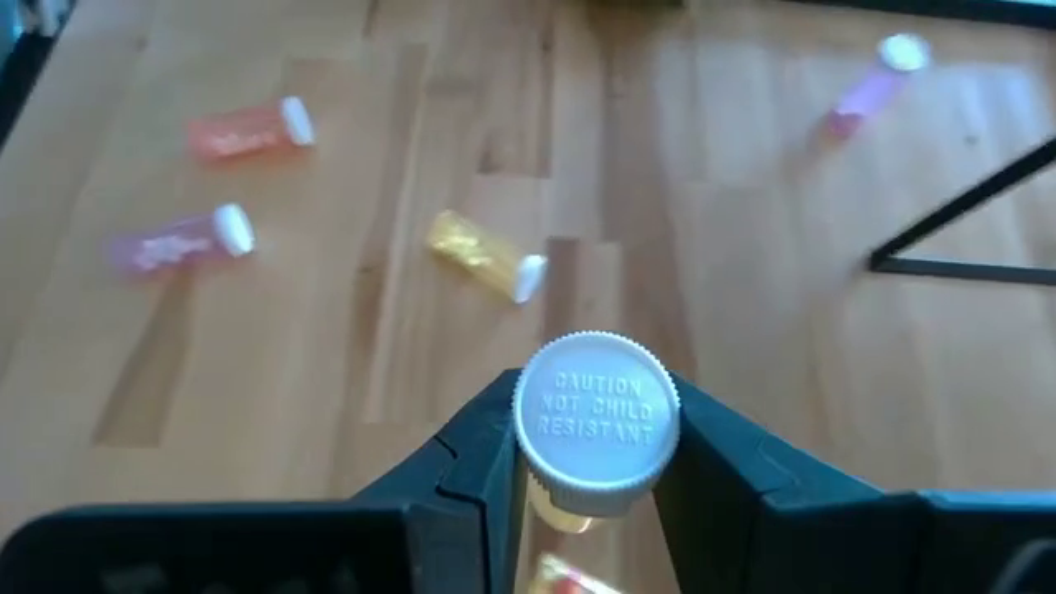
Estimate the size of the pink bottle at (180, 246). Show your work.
True span ≈ 7.4 cm
Opposite edges: (118, 266), (250, 224)
Span in pixels = sqrt((250 - 118)^2 + (266 - 224)^2) = 139 px
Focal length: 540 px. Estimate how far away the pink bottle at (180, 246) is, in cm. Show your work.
Distance from the camera = focal length * true span / span in pixels = 540 * 7.4 / 139 = 28.7 cm
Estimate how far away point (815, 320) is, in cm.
30.7
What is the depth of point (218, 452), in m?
0.254
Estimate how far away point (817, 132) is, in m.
0.359
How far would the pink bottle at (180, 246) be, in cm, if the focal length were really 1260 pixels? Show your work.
Distance from the camera = focal length * true span / span in pixels = 1260 * 7.4 / 139 = 67.1 cm
